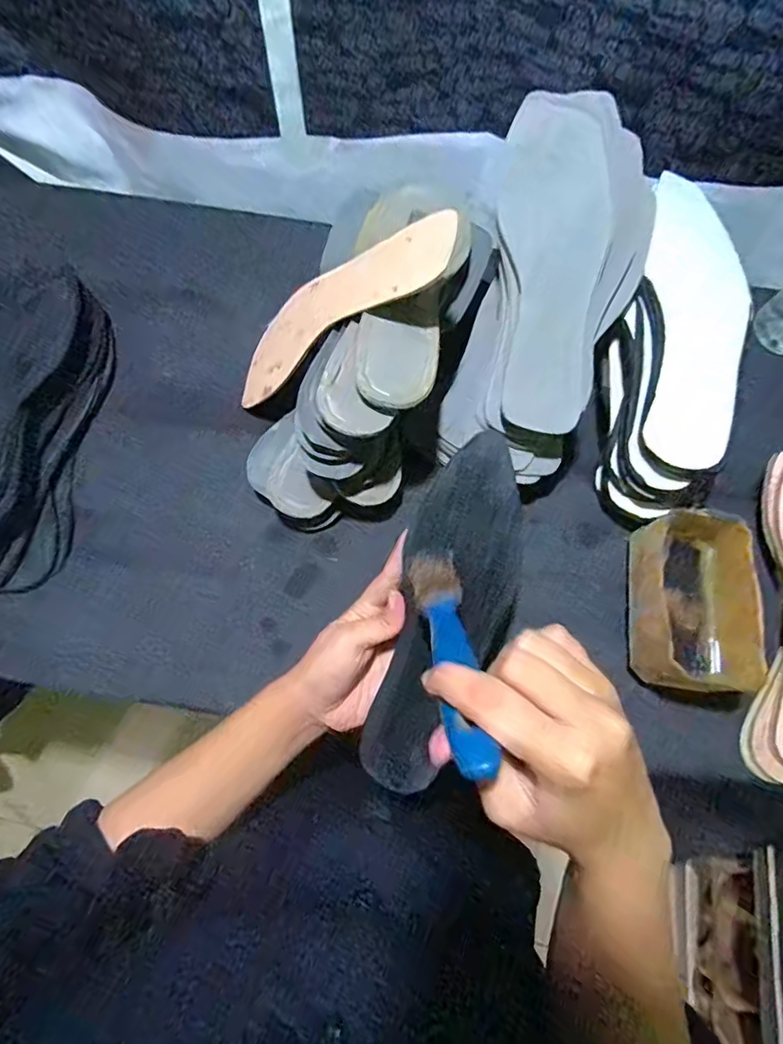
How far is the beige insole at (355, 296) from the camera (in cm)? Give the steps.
Edge pixels: (248, 368), (459, 222)
True size ≈ 19.5 cm
Apparent size = √((459 − 248)² + (368 − 222)²) = 257 px
Focal length ≈ 530 px
Depth = focal length × true size / apparent size = 530 × 19.5 / 257 = 40.2 cm
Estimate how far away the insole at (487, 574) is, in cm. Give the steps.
Edge pixels: (492, 431), (409, 794)
True size ≈ 24.1 cm
Apparent size = √((492 − 409)² + (794 − 431)²) = 372 px
Depth = focal length × true size / apparent size = 530 × 24.1 / 372 = 34.3 cm
